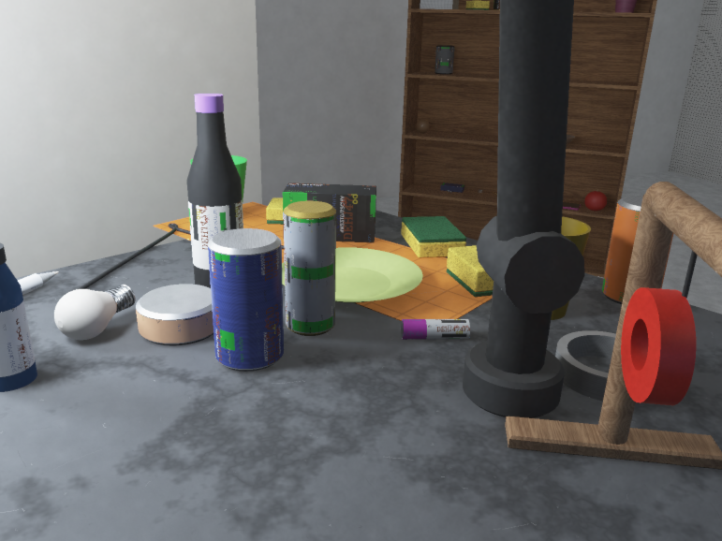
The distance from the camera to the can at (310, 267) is 0.62 meters.
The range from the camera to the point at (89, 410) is 0.52 meters.
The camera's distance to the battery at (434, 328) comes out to 0.64 meters.
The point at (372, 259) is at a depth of 0.84 meters.
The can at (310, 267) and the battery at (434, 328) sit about 0.14 meters from each other.
